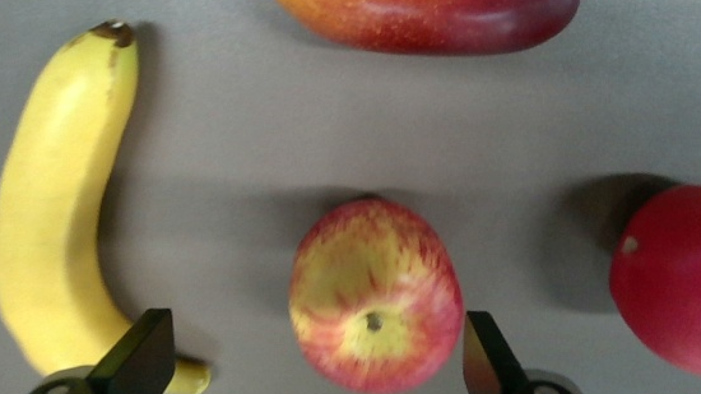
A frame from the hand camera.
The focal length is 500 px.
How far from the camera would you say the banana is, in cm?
About 22.2 centimeters
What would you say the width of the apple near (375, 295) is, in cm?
About 6.6 centimeters
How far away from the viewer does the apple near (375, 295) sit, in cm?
About 18.1 centimeters
